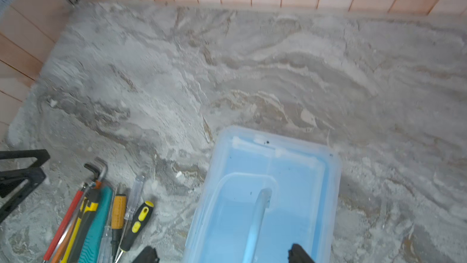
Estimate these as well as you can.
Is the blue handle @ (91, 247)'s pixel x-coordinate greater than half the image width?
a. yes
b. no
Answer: b. no
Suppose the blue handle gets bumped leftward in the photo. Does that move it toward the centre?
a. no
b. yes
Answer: a. no
